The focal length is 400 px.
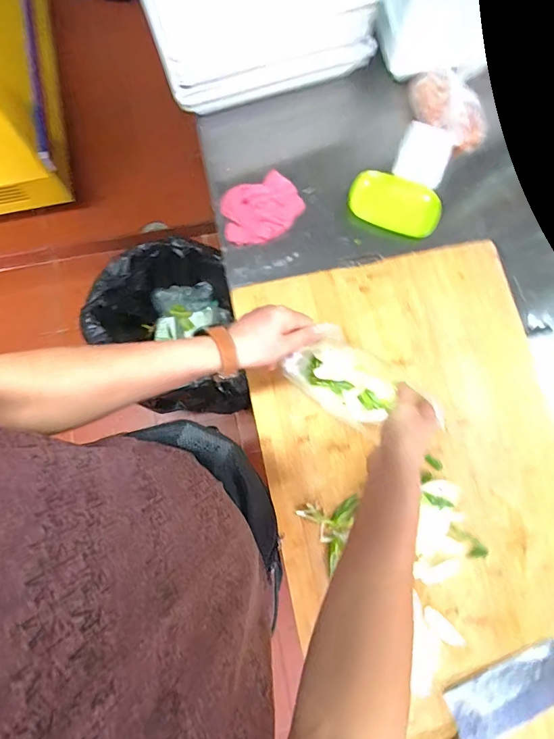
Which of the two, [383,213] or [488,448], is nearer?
[488,448]

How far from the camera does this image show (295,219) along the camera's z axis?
2.627ft

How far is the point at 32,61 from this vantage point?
132.4 centimetres

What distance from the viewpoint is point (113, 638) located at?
23.9cm

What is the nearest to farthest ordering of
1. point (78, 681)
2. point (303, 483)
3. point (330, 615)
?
point (78, 681)
point (330, 615)
point (303, 483)

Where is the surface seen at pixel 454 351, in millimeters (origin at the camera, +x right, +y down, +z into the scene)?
(328, -33, 743)

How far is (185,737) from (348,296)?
66.3cm

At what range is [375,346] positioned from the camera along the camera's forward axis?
747 millimetres

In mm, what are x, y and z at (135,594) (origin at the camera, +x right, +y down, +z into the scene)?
(-96, 152, 273)

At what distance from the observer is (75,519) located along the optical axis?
280 mm

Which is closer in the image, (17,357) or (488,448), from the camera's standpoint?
(17,357)

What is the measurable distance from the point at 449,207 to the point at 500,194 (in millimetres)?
160

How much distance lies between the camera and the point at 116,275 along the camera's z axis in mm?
1113

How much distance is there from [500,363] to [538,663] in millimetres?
490

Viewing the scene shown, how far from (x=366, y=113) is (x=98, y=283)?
0.781 metres

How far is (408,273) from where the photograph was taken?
0.765 m

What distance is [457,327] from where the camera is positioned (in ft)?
2.476

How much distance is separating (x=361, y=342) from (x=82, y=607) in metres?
0.609

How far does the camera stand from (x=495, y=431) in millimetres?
714

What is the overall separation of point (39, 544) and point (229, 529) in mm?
192

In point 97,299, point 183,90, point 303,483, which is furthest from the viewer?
point 97,299

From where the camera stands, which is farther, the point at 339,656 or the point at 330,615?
the point at 330,615

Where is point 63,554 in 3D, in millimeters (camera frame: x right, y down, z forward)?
(-135, 118, 255)
